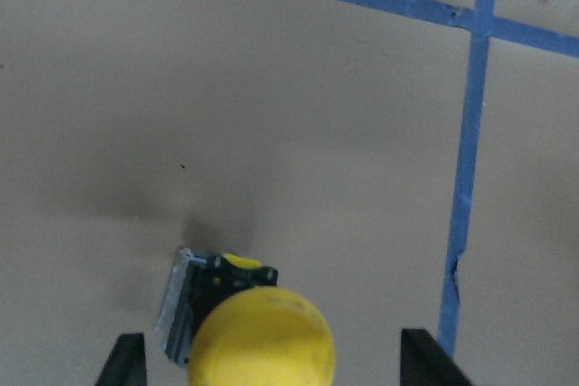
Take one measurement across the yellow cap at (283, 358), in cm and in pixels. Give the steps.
Actual size ≈ 3.8 cm
Endpoints: (190, 358), (335, 358)
Size in the image = 335 - 190 = 145 px
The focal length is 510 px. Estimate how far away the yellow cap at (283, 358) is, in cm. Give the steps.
Depth = focal length · actual size / size in the image = 510 · 3.8 / 145 = 13.4 cm
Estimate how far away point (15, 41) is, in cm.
18.1
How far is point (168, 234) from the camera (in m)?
0.195
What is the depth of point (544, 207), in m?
0.242
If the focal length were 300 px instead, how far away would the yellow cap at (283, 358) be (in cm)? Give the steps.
Depth = focal length · actual size / size in the image = 300 · 3.8 / 145 = 7.9 cm
